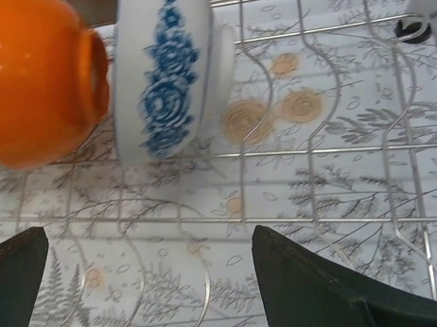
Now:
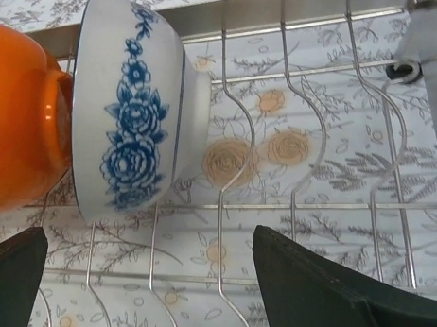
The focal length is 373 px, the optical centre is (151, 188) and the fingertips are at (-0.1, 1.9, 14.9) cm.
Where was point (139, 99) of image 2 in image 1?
[174, 41]
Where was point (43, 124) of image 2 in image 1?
[77, 79]
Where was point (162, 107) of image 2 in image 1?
[194, 50]
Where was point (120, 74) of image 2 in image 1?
[157, 19]
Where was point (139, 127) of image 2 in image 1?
[174, 67]
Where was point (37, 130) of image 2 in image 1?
[72, 85]
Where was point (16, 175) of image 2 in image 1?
[52, 128]
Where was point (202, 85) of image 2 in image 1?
[227, 39]
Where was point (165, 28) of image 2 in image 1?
out of view
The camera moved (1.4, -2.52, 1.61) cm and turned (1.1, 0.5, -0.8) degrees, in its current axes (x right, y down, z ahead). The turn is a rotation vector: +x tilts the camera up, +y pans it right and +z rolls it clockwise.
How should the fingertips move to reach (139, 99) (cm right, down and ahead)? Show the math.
Match in image 1: (174, 41)
Lens distortion: small
Without the rotation = (174, 41) rotated by (-1.1, -0.5, 0.8) degrees = (173, 50)
Parallax in y = 50 - 99 = -49 px
Pixels from centre = 50 - 188 = -138 px
Depth = (focal length × move down - pixels from centre × move ahead) / parallax = (373 × (-2.52) - (-138) × 1.61) / (-49) = (-939.96 - (-222.18)) / (-49) = -717.78 / (-49) = 14.6 cm
Right of the camera = (x - centre x) × depth / focal length = (139 - 151) × 14.6 / 373 = -0.5 cm
Down from the camera = (y - centre y) × depth / focal length = (99 - 188) × 14.6 / 373 = -3.5 cm
From the fingertips = (right, down, depth) - fingertips = (-0.5, -3.5, 14.6) - (-0.1, 1.9, 14.9) = (-0.4, -5.4, -0.3) cm
Between the fingers? no
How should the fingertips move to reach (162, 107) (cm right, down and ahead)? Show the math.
Match in image 1: (194, 50)
Lens distortion: small
Without the rotation = (194, 50) rotated by (-1.1, -0.5, 0.8) degrees = (192, 59)
Parallax in y = 59 - 107 = -48 px
Pixels from centre = 59 - 188 = -129 px
Depth = (focal length × move down - pixels from centre × move ahead) / parallax = (373 × (-2.52) - (-129) × 1.61) / (-48) = (-939.96 - (-207.69)) / (-48) = -732.27 / (-48) = 15.3 cm
Right of the camera = (x - centre x) × depth / focal length = (162 - 151) × 15.3 / 373 = 0.5 cm
Down from the camera = (y - centre y) × depth / focal length = (107 - 188) × 15.3 / 373 = -3.3 cm
From the fingertips = (right, down, depth) - fingertips = (0.5, -3.3, 15.3) - (-0.1, 1.9, 14.9) = (0.6, -5.2, 0.4) cm
Between the fingers? no
